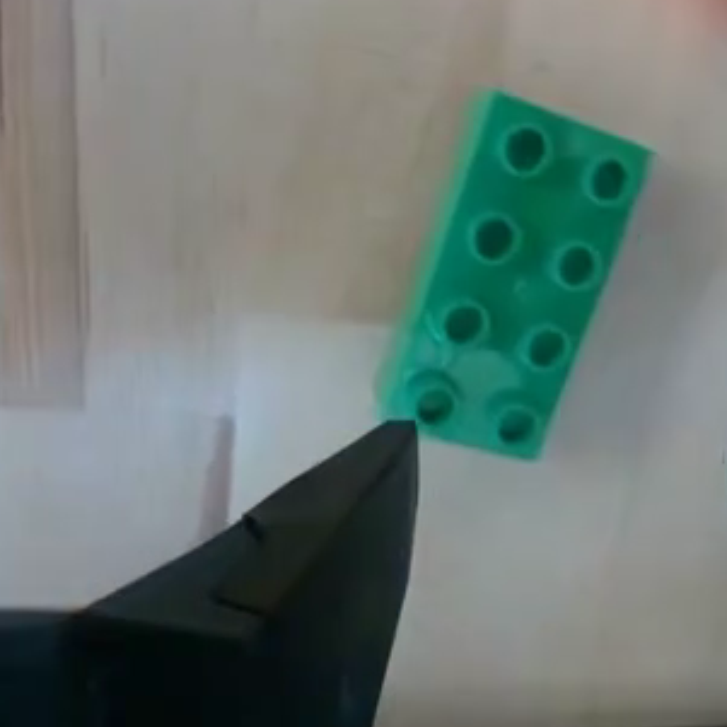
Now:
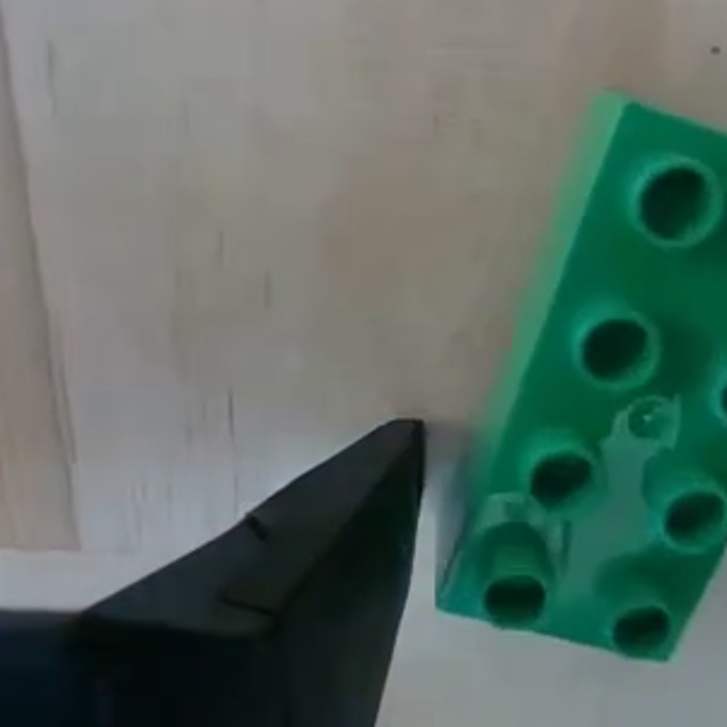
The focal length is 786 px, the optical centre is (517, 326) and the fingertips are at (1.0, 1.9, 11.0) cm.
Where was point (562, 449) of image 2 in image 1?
[465, 304]
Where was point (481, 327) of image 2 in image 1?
[402, 217]
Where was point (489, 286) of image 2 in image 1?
[403, 196]
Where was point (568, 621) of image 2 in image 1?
[469, 425]
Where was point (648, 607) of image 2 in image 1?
[520, 410]
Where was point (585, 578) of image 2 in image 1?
[480, 394]
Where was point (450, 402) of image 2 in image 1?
[381, 265]
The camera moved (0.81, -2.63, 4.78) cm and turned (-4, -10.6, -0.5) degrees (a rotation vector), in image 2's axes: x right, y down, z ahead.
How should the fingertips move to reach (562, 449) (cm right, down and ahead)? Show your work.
Match in image 1: (465, 304)
Lens distortion: small
Corrected for the turn = (465, 304) rotated by (4, 10.6, 0.5) degrees = (612, 249)
Shift in y = 249 - 449 = -200 px
Pixels from centre = 249 - 326 = -77 px
Depth = (focal length × move down - pixels from centre × move ahead) / shift = (786 × (-2.63) - (-77) × 4.78) / (-200) = (-2067.18 - (-368.06)) / (-200) = -1699.12 / (-200) = 8.5 cm
Right of the camera = (x - centre x) × depth / focal length = (562 - 517) × 8.5 / 786 = 0.5 cm
Down from the camera = (y - centre y) × depth / focal length = (449 - 326) × 8.5 / 786 = 1.3 cm
Offset = (right, down, depth) - fingertips = (0.5, 1.3, 8.5) - (1.0, 1.9, 11.0) = (-0.5, -0.6, -2.5) cm
Is that point where the fingertips would close? maybe
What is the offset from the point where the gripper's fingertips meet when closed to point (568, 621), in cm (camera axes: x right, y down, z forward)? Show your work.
Match in image 1: (469, 425)
Lens distortion: small
Corrected for the turn = (469, 425) rotated by (4, 10.6, 0.5) degrees = (614, 370)
Shift in y = 370 - 621 = -251 px
Pixels from centre = 370 - 326 = 44 px
Depth = (focal length × move down - pixels from centre × move ahead) / shift = (786 × (-2.63) - 44 × 4.78) / (-251) = (-2067.18 - 210.32) / (-251) = -2277.5 / (-251) = 9.1 cm
Right of the camera = (x - centre x) × depth / focal length = (568 - 517) × 9.1 / 786 = 0.6 cm
Down from the camera = (y - centre y) × depth / focal length = (621 - 326) × 9.1 / 786 = 3.4 cm
Offset = (right, down, depth) - fingertips = (0.6, 3.4, 9.1) - (1.0, 1.9, 11.0) = (-0.4, 1.5, -1.9) cm
Is that point where the fingertips would close? yes
